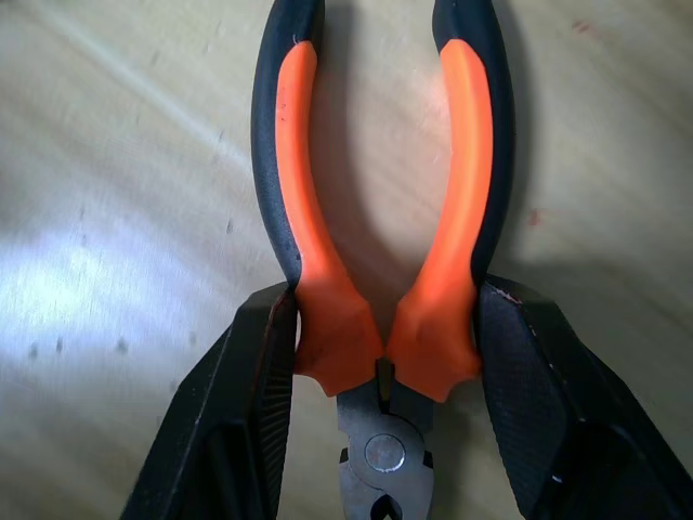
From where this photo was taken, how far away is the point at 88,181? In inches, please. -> Roughly 4.4 in from the viewpoint.
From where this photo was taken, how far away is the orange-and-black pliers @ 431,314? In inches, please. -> Roughly 3.5 in from the viewpoint.
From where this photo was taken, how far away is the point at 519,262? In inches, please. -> Roughly 4.0 in from the viewpoint.
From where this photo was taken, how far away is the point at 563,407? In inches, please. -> Roughly 2.4 in from the viewpoint.
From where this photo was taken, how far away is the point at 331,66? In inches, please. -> Roughly 4.1 in from the viewpoint.
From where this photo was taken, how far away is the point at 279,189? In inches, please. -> Roughly 3.7 in from the viewpoint.
